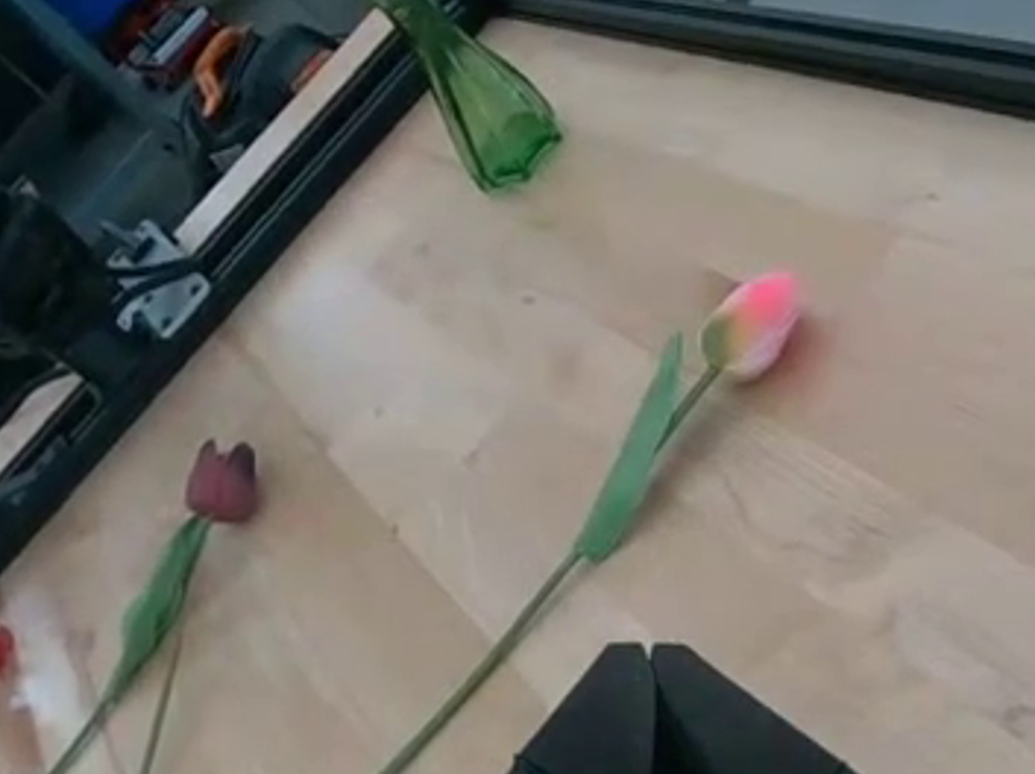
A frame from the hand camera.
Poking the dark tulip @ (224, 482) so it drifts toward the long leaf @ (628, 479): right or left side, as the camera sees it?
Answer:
left
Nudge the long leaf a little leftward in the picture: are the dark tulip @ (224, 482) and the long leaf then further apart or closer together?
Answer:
closer together
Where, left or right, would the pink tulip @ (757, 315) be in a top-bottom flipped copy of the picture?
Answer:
right
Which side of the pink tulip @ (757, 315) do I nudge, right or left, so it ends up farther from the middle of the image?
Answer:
left
